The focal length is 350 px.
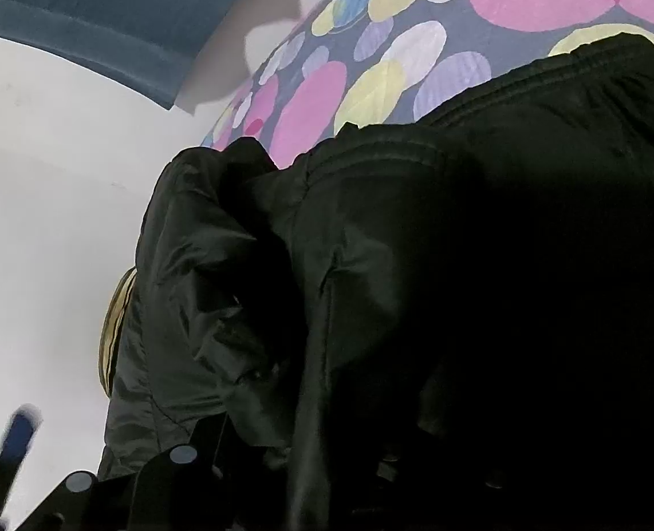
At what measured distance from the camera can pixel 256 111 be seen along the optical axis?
58.5cm

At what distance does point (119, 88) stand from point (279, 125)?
0.696m

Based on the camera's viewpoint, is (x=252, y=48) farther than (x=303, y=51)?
Yes

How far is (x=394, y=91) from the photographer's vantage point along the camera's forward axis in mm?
273

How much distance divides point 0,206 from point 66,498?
1423 millimetres

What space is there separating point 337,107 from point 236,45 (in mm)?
576

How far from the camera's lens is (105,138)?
98.7 centimetres

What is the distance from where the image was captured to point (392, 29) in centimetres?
30.7

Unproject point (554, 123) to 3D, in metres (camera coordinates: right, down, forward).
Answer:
(0.114, -0.073, 0.139)

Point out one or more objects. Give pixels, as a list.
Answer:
- jacket [454,288]

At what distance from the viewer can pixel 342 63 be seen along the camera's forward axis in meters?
0.380

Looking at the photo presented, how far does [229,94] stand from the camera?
86.3 cm

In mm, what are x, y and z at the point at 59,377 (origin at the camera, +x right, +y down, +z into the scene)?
(-934, 377, 943)

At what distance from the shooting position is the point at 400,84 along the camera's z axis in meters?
0.268

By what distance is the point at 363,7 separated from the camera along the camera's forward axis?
0.376 meters

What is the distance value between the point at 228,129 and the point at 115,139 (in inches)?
22.71

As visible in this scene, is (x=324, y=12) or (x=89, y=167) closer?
(x=324, y=12)

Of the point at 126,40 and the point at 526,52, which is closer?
the point at 526,52
